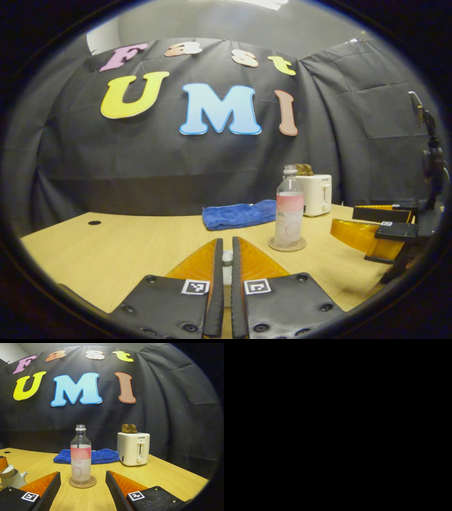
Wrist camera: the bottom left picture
### Who's farther from the camera here, the round cork coaster at x=82, y=482 or the surface at x=81, y=383? Reply in plain English.
From the camera's viewpoint, the farther of the round cork coaster at x=82, y=482 and the surface at x=81, y=383 is the surface at x=81, y=383.

### Quick one: depth of the pink label at x=80, y=456, in metres? Reply in plain English.
From where the picture was taken, the pink label at x=80, y=456 is about 0.190 meters away.

### Roughly how far is the pink label at x=80, y=456 from the round cork coaster at x=82, y=482 in the actual scene, in metres? Reply in plain English.
The vector from the pink label at x=80, y=456 to the round cork coaster at x=82, y=482 has a length of 0.088 meters.

### Is the surface at x=39, y=403 or is the surface at x=15, y=456 the farther one from the camera? Reply in plain English.
Of the pair the surface at x=39, y=403 and the surface at x=15, y=456, the one farther out is the surface at x=39, y=403.

### For this image, determine the depth of the surface at x=103, y=385. (Unit: metres) Reply in plain English.
The surface at x=103, y=385 lies at roughly 0.550 meters from the camera.

### Next: the surface at x=147, y=483 or the surface at x=90, y=417, which is closer to the camera? Reply in plain English.
Between the surface at x=147, y=483 and the surface at x=90, y=417, the one closer to the camera is the surface at x=147, y=483.

